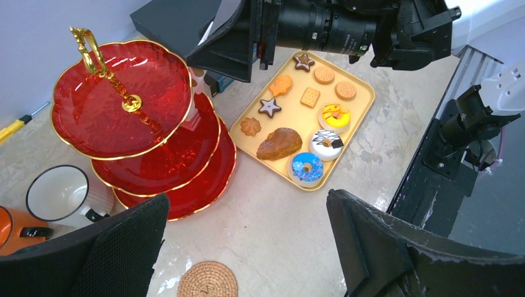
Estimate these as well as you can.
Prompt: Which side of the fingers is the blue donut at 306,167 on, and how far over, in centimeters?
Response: Maybe 8.6 cm right.

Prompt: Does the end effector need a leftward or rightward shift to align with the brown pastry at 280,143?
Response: My answer: right.

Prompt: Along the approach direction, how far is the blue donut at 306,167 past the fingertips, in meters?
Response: Roughly 0.245 m ahead of the tips.

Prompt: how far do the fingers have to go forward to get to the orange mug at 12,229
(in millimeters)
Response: About 95 mm, forward only.

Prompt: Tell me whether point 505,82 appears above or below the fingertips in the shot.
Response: Point 505,82 appears above the fingertips in the shot.

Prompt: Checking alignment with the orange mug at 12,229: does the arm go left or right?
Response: Looks like left.

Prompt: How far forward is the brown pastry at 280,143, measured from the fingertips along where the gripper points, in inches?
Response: 11.4 in.

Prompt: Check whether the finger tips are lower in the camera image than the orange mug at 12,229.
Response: No.

